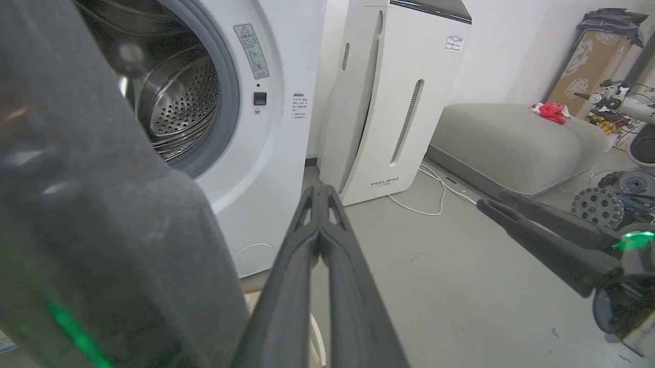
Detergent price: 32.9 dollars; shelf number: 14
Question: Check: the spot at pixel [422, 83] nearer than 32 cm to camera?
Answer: nope

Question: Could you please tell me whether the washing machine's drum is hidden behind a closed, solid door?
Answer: No, the inside of the metal drum is plainly visible.

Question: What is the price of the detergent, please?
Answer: 32.9 dollars

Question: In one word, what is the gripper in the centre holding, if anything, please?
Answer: Nothing

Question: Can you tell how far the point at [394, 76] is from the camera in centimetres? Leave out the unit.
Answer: 72.2

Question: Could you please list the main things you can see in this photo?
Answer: I can see a front-loading washing machine, a tall white appliance, a light grey cushioned seat, a red item, a white cable, a cardboard box and some robotic equipment.

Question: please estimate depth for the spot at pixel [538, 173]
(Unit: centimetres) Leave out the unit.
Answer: 96.3

